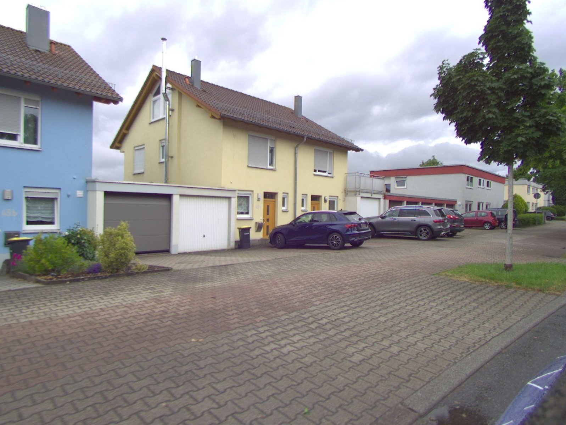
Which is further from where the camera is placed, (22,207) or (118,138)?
(118,138)

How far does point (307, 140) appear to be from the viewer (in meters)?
19.7

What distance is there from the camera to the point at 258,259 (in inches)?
361

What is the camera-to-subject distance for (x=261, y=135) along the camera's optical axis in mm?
17193

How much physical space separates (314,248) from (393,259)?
3.75 metres

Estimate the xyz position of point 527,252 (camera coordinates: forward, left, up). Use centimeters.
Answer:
(1383, -906, -140)

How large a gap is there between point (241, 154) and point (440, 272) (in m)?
10.5

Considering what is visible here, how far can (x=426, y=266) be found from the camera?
8.85 m

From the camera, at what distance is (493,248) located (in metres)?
14.5

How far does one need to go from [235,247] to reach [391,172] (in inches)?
1202

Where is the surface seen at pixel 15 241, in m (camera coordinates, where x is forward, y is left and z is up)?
(8.41, 6.76, -0.71)

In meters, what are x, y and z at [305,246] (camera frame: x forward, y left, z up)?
(14.64, -0.90, -1.35)

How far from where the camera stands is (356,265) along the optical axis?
870cm

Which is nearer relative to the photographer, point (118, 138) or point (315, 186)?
point (315, 186)

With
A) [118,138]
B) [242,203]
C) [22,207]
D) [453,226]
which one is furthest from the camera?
[118,138]

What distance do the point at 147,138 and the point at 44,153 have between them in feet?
32.5

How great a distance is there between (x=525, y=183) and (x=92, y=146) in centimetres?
6484

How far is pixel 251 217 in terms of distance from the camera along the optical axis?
1667 cm

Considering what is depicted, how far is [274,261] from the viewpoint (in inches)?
348

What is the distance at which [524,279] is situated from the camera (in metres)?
7.10

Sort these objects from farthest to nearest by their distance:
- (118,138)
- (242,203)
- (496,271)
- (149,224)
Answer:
(118,138) → (242,203) → (149,224) → (496,271)

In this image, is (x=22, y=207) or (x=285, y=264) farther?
(x=22, y=207)

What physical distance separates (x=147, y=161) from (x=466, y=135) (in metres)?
16.6
